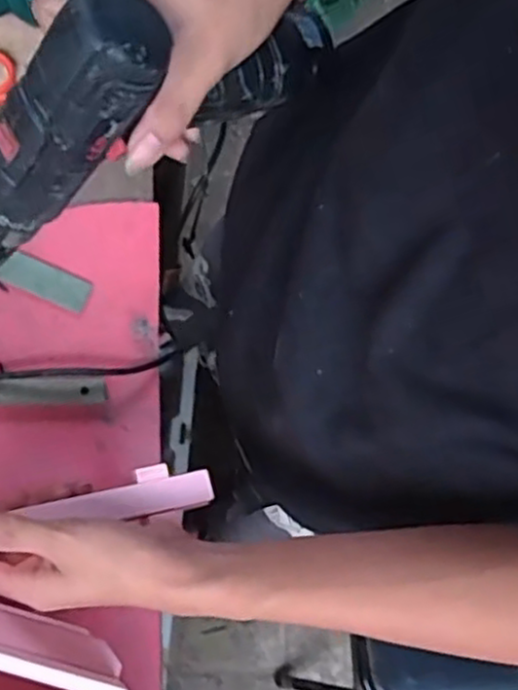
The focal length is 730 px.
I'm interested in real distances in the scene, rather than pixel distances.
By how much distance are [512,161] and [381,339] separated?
11.0 centimetres

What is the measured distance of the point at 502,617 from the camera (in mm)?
352

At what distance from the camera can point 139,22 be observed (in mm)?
320

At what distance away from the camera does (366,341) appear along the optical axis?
1.268 ft

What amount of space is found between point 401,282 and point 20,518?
0.794ft

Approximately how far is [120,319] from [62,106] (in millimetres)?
332

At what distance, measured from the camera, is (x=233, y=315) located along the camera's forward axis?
477 mm

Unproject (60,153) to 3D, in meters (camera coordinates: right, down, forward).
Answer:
(-0.094, -0.088, 0.338)

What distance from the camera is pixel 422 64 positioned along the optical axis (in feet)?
0.966

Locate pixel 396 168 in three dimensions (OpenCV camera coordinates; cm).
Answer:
(5.6, -7.3, 33.0)

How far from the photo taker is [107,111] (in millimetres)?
324

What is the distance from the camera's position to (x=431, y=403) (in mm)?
376

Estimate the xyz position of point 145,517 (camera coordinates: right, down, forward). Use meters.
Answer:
(-0.072, 0.109, 0.439)

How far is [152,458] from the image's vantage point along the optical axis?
2.010 feet

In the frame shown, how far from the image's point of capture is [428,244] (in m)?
0.344

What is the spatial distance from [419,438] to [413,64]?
182 millimetres

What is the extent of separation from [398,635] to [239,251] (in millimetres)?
250
